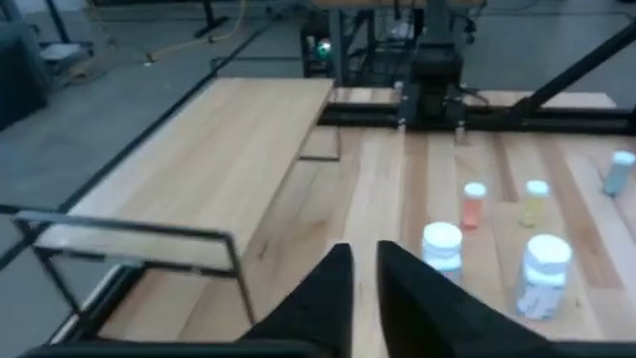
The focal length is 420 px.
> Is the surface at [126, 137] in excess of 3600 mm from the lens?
No.
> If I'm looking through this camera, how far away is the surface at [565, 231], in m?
0.538 m.
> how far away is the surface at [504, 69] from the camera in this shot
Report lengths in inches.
116.1 in.
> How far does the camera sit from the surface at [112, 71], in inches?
144.3 in.
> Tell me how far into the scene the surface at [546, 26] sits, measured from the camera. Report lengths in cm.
371.3 cm.
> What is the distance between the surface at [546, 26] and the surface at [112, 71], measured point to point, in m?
3.875 m.
